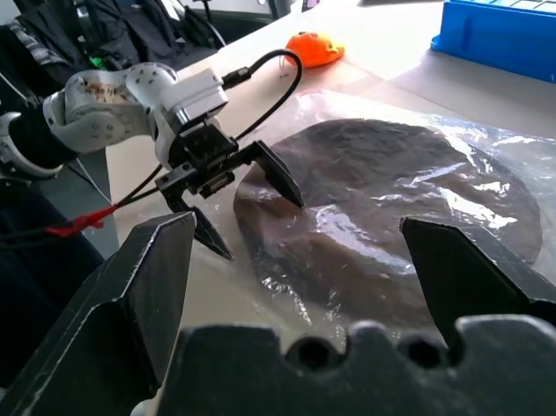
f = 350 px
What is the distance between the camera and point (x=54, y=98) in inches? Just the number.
12.4

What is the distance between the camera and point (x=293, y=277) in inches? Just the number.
10.0

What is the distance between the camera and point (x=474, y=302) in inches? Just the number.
2.7

